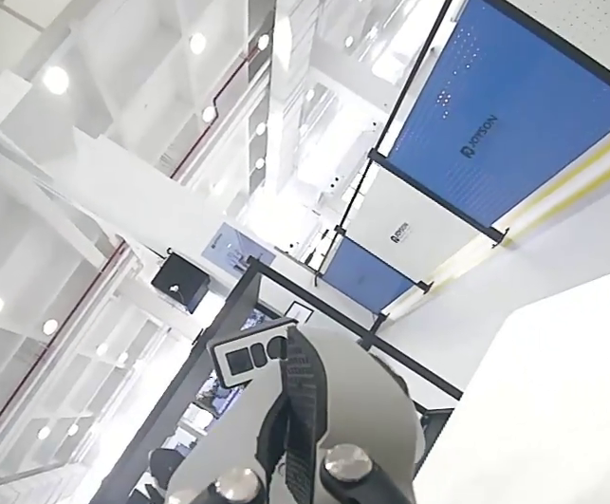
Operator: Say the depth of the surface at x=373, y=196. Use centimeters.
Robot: Around 370.0 centimeters.
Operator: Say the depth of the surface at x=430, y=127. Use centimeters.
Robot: Around 275.0 centimeters.
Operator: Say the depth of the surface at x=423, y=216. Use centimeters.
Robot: Around 351.6 centimeters.
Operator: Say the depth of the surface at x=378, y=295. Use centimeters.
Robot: Around 470.8 centimeters.
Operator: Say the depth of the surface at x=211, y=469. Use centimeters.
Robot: Around 8.7 centimeters.
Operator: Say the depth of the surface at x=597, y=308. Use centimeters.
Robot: Around 54.6 centimeters.
